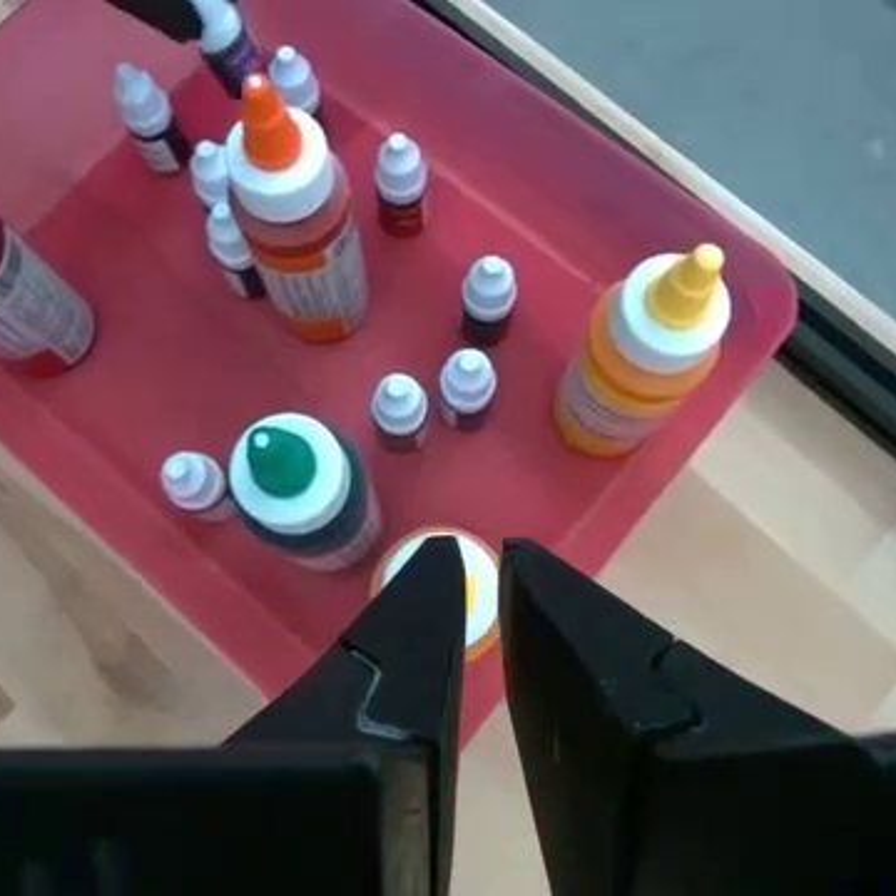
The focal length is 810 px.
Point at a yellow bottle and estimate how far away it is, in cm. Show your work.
Location: (660, 319)
Opposite edges: (590, 321), (702, 375)
Span in pixels = √((702 − 590)² + (375 − 321)²) = 124 px
Real span ≈ 3.2 cm
Distance = focal length × real span / span in pixels = 810 × 3.2 / 124 = 20.9 cm
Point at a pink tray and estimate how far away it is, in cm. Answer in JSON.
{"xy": [551, 200], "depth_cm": 29.4}
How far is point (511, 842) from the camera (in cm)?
25.9
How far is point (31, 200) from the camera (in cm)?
30.7
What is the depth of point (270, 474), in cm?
18.3
